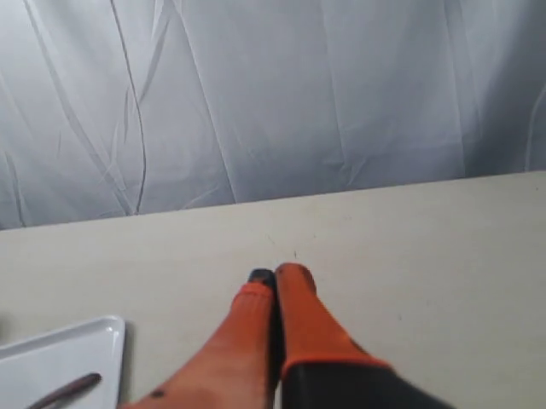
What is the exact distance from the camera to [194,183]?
91.1 cm

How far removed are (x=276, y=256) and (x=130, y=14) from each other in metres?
0.517

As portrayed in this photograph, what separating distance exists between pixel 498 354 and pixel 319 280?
0.694ft

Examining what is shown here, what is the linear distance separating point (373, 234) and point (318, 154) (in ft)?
0.870

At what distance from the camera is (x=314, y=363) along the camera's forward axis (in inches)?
2.83

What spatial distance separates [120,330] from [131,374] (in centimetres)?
7.1

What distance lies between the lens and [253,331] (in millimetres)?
83

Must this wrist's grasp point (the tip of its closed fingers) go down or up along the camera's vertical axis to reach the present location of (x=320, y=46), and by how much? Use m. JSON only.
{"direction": "up", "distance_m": 0.280}

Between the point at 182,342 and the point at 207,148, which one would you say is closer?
the point at 182,342

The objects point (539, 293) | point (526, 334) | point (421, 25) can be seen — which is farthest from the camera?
point (421, 25)

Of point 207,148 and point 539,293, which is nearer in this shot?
point 539,293

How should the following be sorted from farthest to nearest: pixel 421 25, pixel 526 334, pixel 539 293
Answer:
pixel 421 25
pixel 539 293
pixel 526 334

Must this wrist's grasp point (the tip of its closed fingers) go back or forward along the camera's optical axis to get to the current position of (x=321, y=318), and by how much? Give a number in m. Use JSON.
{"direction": "back", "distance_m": 0.032}

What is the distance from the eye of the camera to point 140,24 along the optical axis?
77.4cm

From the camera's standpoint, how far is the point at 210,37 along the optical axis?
76.5cm

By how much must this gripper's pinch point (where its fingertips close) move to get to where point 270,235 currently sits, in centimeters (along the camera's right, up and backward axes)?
(-0.5, -4.3, -53.9)

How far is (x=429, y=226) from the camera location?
0.605 metres

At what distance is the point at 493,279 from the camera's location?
0.491 meters

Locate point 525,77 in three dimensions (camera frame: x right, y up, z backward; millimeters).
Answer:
(420, 180, -702)

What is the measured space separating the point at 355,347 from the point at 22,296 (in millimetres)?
695

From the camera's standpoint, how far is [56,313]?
584 mm

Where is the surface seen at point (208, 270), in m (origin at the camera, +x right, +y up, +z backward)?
(-0.092, -0.121, -0.608)

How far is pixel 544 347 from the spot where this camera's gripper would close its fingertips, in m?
0.397

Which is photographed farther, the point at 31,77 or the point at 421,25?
the point at 31,77

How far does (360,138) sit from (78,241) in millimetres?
551

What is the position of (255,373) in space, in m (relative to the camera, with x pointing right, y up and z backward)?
(-0.003, -0.030, -0.069)

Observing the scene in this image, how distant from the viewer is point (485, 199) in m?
0.638
